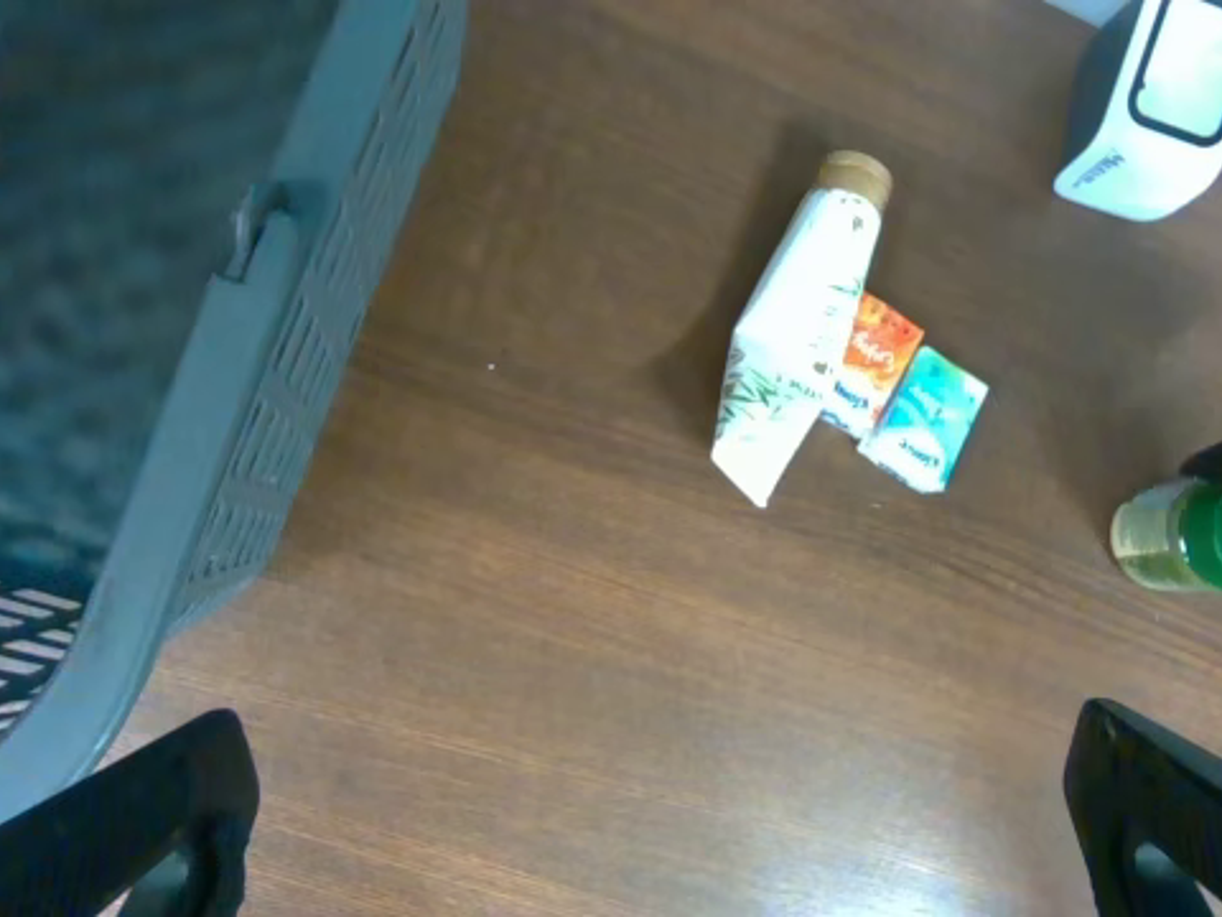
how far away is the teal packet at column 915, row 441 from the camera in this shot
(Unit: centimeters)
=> About 48.8 cm.
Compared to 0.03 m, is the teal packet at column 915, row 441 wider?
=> Yes.
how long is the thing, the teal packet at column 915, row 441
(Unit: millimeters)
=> About 77 mm.
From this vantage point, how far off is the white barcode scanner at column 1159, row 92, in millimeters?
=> About 512 mm.
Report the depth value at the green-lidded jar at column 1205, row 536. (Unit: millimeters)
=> About 450 mm.
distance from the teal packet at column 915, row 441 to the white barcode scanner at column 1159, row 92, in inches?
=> About 10.8 in.
